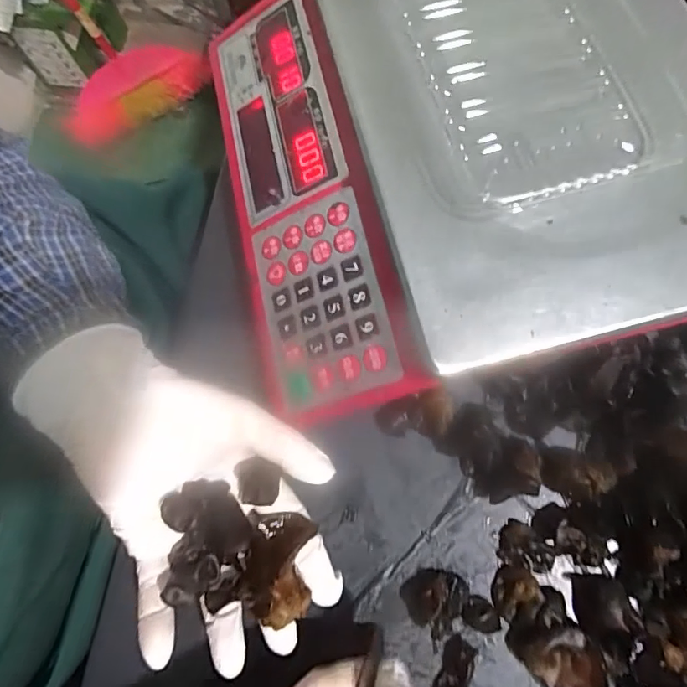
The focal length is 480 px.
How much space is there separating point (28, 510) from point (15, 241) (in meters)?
0.144

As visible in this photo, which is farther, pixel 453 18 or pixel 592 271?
pixel 453 18

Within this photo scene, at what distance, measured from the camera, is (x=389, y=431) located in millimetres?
316

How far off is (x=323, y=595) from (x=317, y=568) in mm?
13

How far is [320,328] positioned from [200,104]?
120.9cm

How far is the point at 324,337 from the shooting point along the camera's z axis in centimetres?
27.9

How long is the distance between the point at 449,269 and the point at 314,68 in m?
0.177

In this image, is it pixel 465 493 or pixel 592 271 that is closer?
pixel 592 271

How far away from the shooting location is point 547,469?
29.9cm

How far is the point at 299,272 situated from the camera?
29.3 centimetres

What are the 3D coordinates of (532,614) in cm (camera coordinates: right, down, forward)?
(10.9, 15.2, 28.1)

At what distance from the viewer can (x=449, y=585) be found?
299 mm

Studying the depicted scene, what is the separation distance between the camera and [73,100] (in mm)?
1272

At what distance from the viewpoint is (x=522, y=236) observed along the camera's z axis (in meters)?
0.232

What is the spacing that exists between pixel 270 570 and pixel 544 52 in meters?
0.324

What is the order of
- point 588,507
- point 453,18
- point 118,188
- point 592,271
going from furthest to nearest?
1. point 118,188
2. point 588,507
3. point 453,18
4. point 592,271

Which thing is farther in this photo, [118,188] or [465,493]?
[118,188]

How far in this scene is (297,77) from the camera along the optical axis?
31.5 centimetres

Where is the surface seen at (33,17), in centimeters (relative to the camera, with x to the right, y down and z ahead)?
(-67.7, -72.3, 105.5)

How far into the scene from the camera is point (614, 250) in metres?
0.224

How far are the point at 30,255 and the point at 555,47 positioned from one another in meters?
0.314

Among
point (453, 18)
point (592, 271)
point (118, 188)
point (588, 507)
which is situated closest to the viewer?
point (592, 271)

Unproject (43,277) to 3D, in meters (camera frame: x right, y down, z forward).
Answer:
(-0.157, -0.037, 0.267)
